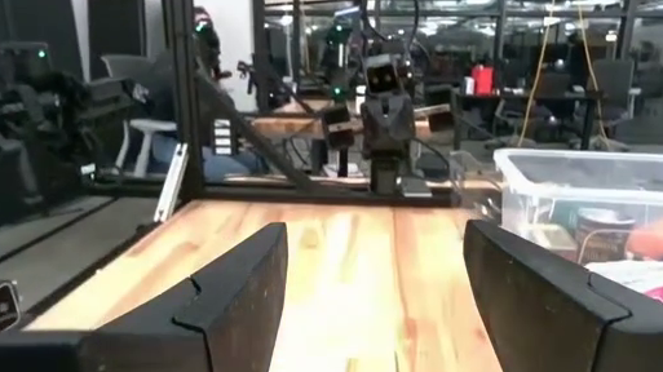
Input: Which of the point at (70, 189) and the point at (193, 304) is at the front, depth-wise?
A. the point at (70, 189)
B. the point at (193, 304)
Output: B
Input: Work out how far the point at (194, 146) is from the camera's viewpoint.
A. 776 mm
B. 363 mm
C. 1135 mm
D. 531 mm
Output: A
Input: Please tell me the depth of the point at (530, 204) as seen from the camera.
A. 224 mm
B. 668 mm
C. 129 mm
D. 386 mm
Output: D
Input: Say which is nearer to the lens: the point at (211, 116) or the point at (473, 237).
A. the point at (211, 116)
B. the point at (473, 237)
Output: B
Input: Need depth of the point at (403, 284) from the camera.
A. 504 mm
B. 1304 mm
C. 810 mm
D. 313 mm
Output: A
